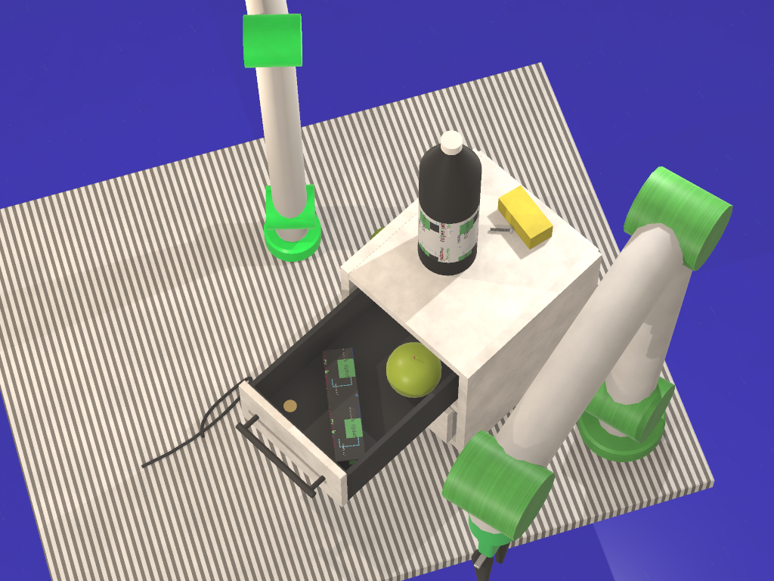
Range to the box at (x=344, y=406) (centimetres)? Number only.
355
What's nearer the camera in this picture, the surface at (x=55, y=354) or the surface at (x=242, y=79)?
surface at (x=55, y=354)
What's the distance to the bottle at (x=449, y=206) from the camera position (centimetres)? Number only.
338
How far off is the block at (x=524, y=217) from whoever took this picture (centimetres)? Number only.
357
Which is closer to where the photo was taken from, the surface at (x=637, y=401) or the surface at (x=247, y=131)?
surface at (x=637, y=401)
Let me know the depth of the surface at (x=515, y=535). In centimetres, please. Number only.
314
The surface at (x=740, y=496): less than 200 centimetres from camera?
no
Give the depth of the surface at (x=602, y=169) relative to the camera. In centimetres, please. Number only.
476
